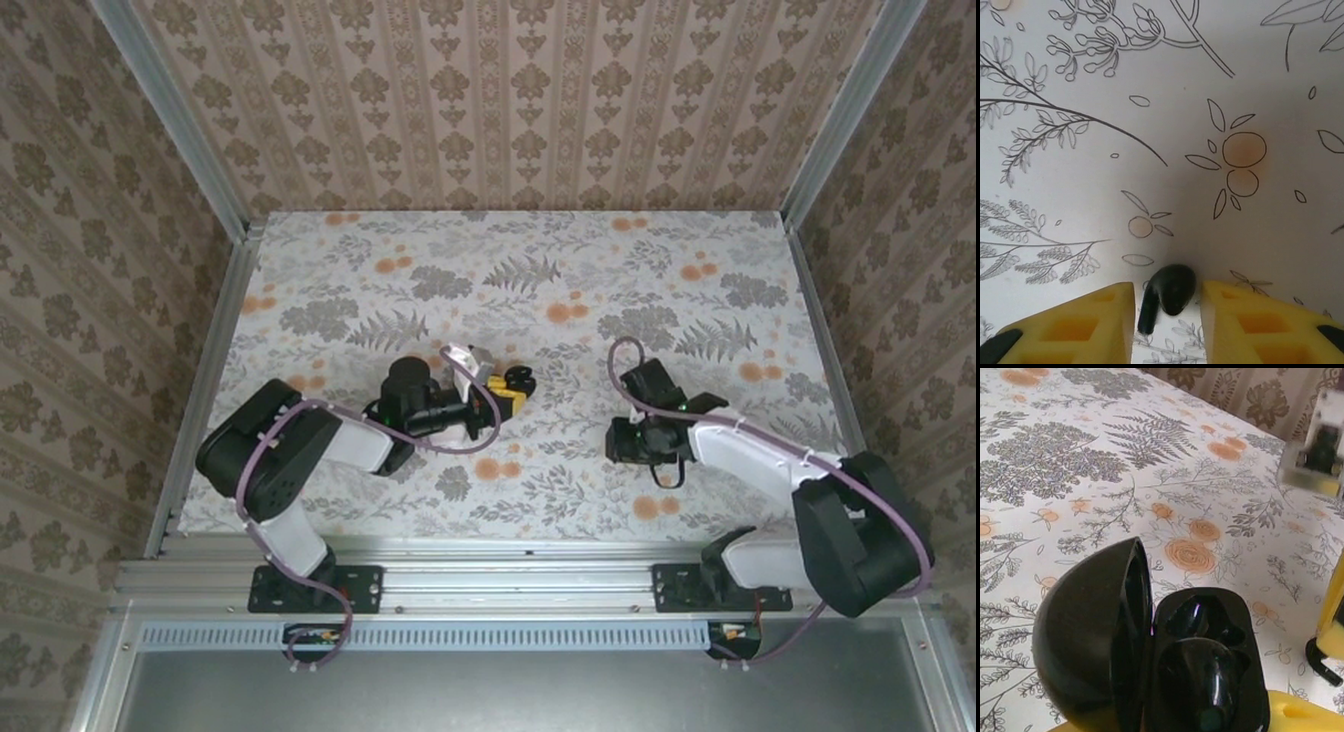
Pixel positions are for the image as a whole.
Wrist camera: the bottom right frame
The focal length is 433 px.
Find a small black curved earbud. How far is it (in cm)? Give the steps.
Location: (1322, 668)
Endpoints: (1306, 642), (1334, 686)
Size in the image = √((1334 − 1306)² + (686 − 642)²) = 52 px
Real size ≈ 3.2 cm
Distance = focal length × real size / size in the image = 433 × 3.2 / 52 = 26.6 cm
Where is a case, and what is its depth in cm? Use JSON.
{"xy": [1208, 700], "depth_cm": 6.1}
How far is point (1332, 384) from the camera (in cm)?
59.9
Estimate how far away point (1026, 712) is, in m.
0.19
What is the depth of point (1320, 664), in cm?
27.3
